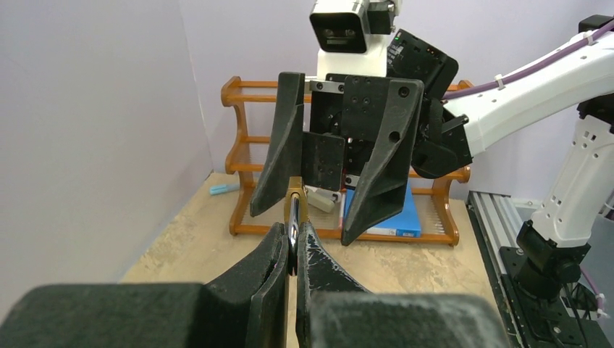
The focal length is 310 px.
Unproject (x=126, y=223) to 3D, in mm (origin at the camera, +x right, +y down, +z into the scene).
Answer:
(-369, 93, 615)

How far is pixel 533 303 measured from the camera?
538 mm

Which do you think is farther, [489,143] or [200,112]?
[200,112]

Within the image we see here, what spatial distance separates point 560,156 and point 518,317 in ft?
1.379

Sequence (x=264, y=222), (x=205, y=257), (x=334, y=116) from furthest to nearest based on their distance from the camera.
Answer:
(x=264, y=222) > (x=205, y=257) > (x=334, y=116)

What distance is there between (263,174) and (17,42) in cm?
42.2

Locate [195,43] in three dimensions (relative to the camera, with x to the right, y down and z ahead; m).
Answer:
(-0.285, -0.327, 0.761)

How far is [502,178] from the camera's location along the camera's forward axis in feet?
2.575

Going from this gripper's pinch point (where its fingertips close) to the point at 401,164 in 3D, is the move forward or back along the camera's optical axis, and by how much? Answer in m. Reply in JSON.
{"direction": "forward", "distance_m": 0.079}

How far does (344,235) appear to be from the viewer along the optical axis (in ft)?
0.634

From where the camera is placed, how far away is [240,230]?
2.272 ft

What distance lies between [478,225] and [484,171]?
0.490ft

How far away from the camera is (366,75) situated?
255mm

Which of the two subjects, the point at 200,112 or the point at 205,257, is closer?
the point at 205,257

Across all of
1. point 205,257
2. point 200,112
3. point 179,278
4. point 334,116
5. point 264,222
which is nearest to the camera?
point 334,116

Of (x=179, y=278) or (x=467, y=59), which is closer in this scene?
(x=179, y=278)

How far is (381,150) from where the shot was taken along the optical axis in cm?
21.3

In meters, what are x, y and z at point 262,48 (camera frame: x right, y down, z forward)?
(-0.116, -0.303, 0.735)

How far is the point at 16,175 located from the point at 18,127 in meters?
0.064

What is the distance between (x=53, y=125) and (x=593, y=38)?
0.695 metres

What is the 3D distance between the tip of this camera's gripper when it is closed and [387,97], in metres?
0.126

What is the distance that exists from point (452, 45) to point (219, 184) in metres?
0.671

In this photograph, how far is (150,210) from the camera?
0.686 meters

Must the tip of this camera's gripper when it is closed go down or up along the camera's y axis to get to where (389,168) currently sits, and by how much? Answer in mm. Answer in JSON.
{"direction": "up", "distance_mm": 31}

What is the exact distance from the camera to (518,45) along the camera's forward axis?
637 millimetres

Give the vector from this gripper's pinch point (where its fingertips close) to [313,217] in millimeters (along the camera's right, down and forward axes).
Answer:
(13, 71, 589)

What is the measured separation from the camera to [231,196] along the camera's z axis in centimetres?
82.8
